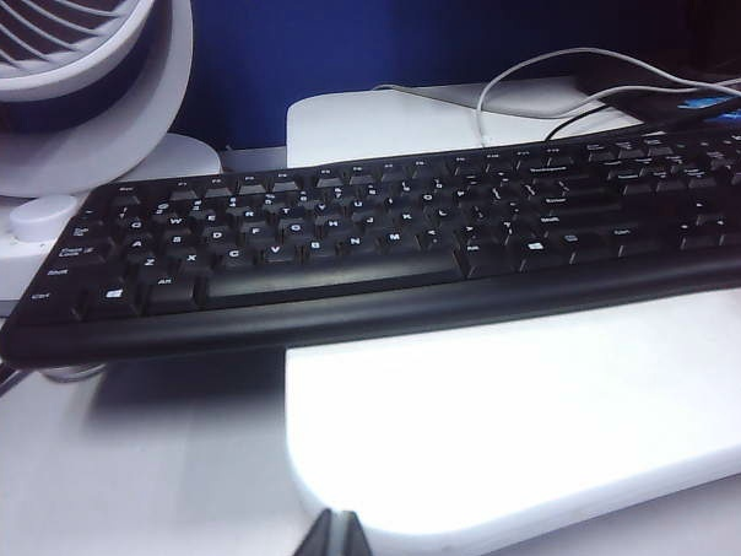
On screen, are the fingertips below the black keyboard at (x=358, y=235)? Yes
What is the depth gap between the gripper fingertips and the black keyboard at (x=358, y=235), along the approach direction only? Approx. 18.6cm
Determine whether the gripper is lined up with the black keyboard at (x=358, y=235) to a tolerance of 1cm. No
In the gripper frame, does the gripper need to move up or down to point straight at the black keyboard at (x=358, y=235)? Down
